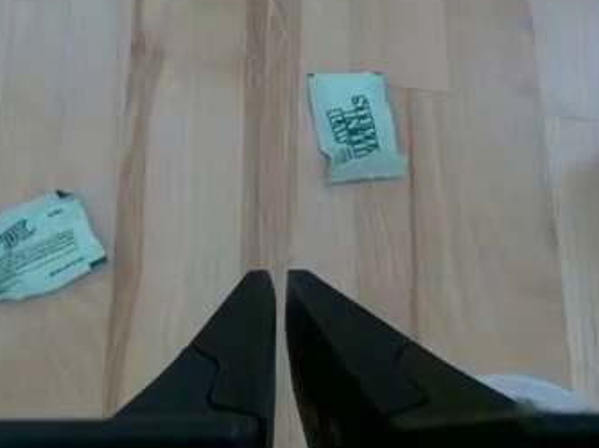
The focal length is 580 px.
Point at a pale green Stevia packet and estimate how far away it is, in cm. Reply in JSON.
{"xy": [20, 253], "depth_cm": 20.3}
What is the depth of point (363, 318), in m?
0.083
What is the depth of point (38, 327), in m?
0.200
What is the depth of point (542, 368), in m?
0.231
